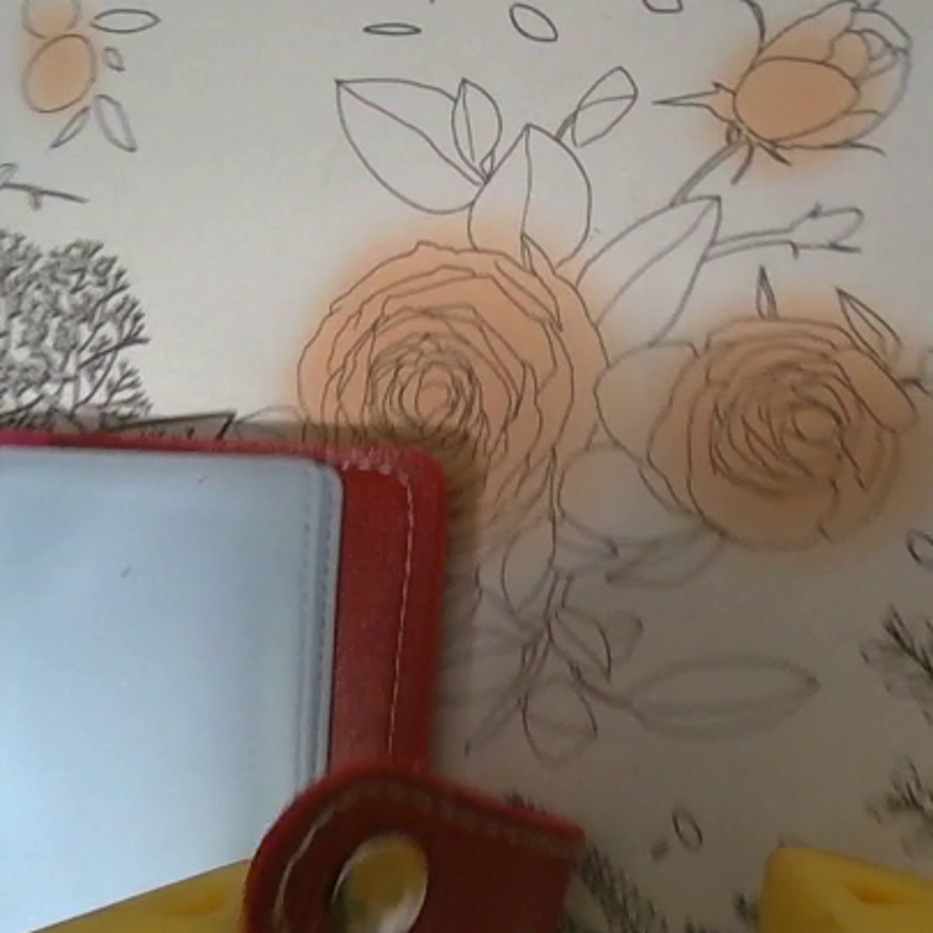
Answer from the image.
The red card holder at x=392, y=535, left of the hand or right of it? left
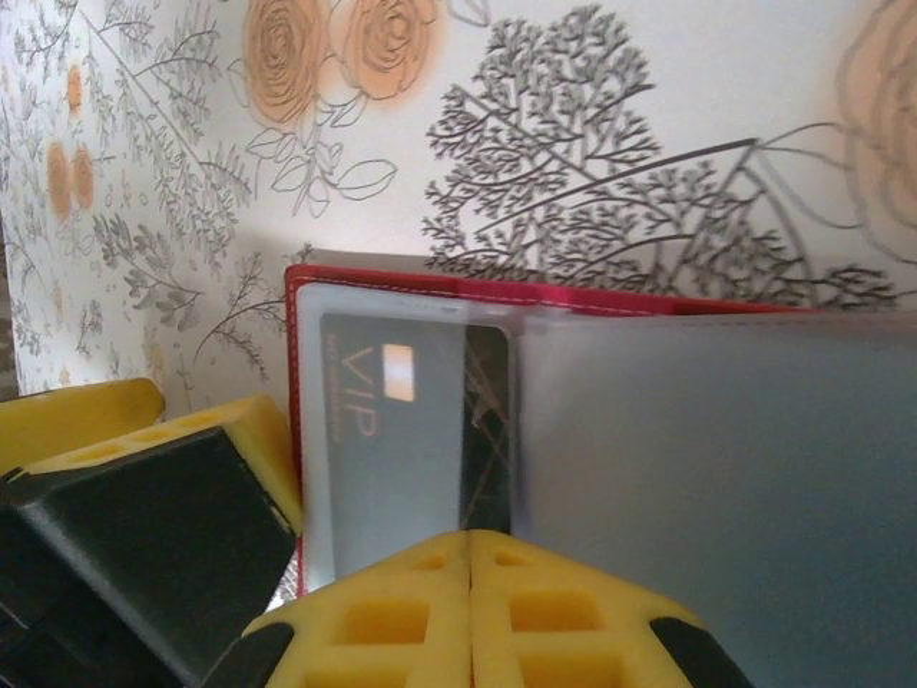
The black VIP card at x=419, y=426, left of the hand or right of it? left
